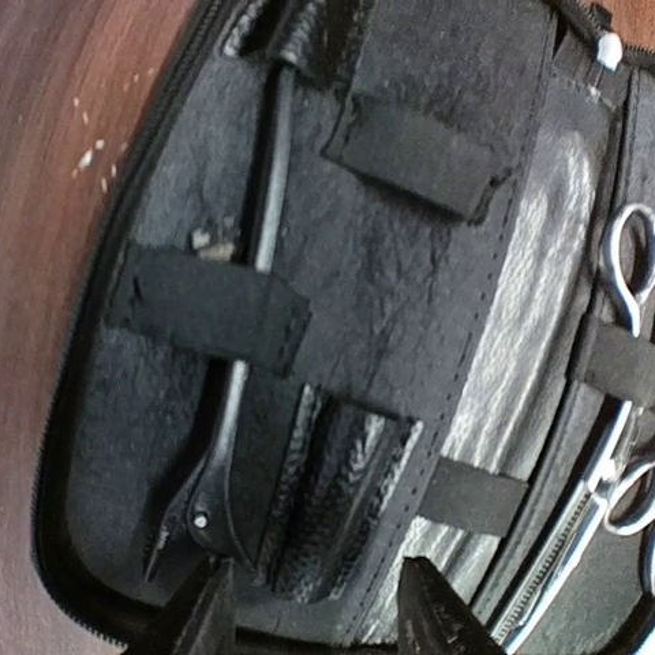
**Question:** Where does the black case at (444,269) sit, left or right, with respect to the gripper?
**Answer:** right

**Question:** How far to go forward till I'm level with the black case? Give it in millimeters. A rough figure will do.
**Answer:** 38

